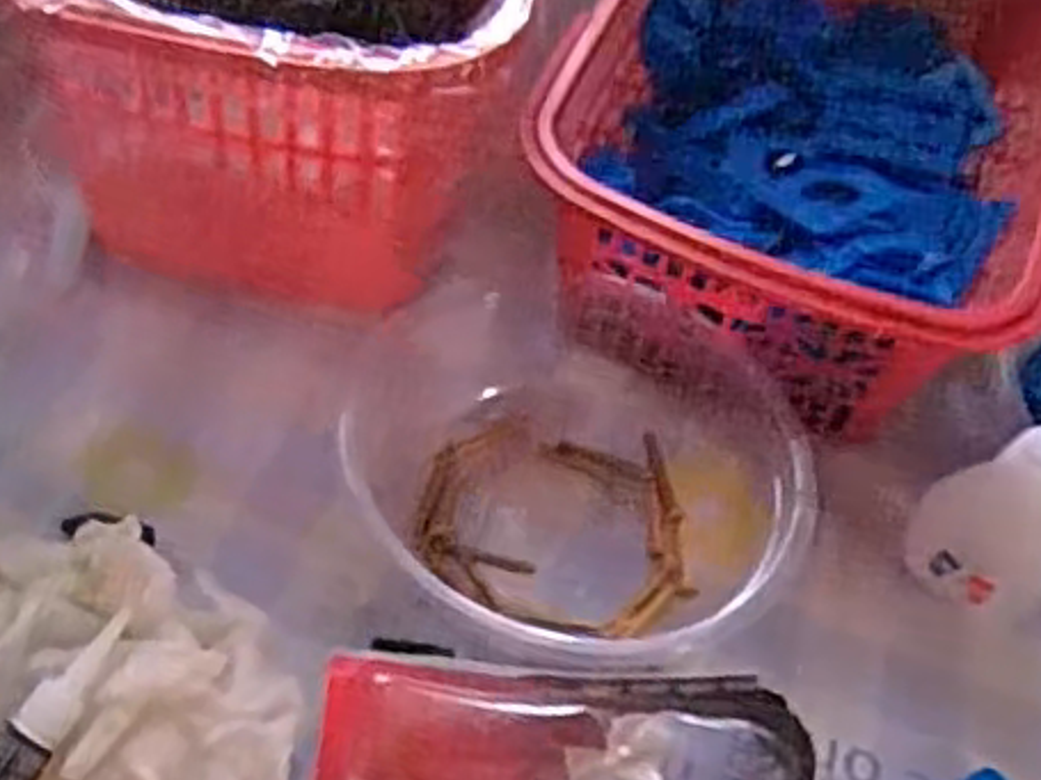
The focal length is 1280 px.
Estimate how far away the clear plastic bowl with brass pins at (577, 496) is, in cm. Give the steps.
Edges: (338, 467), (815, 467)
Real size ≈ 13.0 cm
Apparent size = 815 - 338 = 477 px
Distance = focal length * real size / apparent size = 1280 * 13.0 / 477 = 34.9 cm
